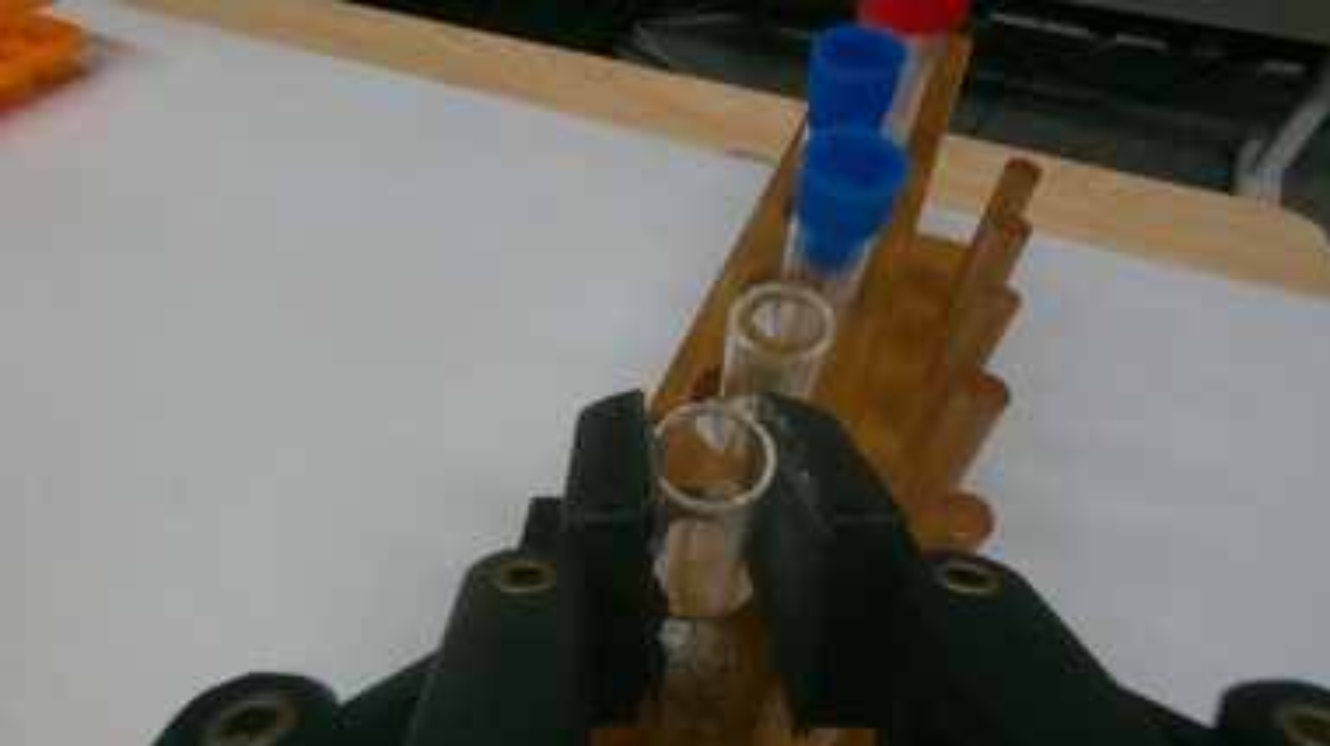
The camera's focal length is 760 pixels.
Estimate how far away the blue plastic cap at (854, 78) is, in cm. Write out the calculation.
Physical span ≈ 1.5 cm
Opposite edges: (810, 78), (897, 78)
Apparent span = 897 - 810 = 87 px
Depth = focal length · physical span / apparent span = 760 · 1.5 / 87 = 13.1 cm
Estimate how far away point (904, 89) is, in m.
0.160
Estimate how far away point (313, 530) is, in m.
0.218
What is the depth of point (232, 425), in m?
0.243
